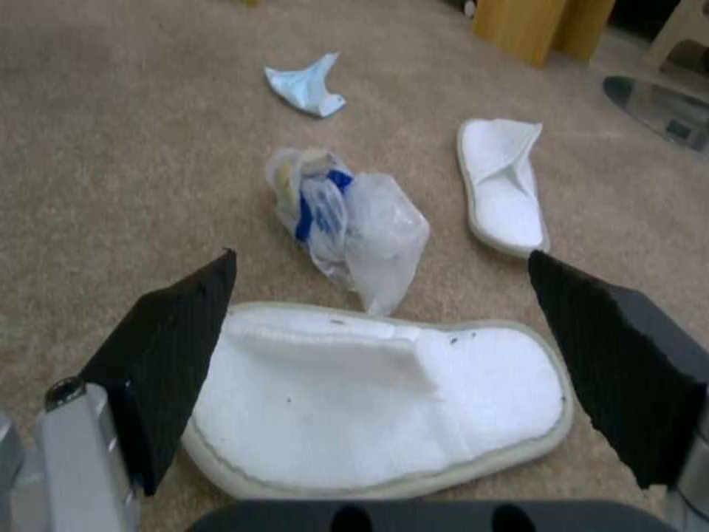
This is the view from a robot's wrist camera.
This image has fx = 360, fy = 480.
camera to the wrapper longer than camera to the spot at 569,133?
Answer: No
